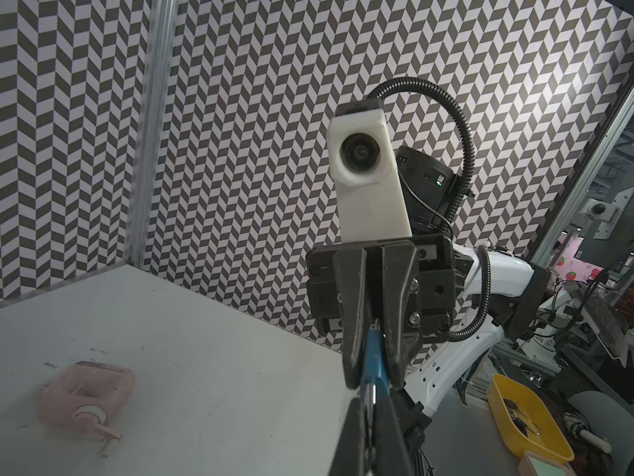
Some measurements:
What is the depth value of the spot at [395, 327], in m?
0.115 m
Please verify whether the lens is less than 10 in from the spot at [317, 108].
no
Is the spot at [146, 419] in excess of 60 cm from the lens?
no
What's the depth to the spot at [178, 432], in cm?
43.5 cm
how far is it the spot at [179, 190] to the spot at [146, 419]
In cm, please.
51.8 cm
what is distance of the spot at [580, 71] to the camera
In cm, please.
51.8 cm
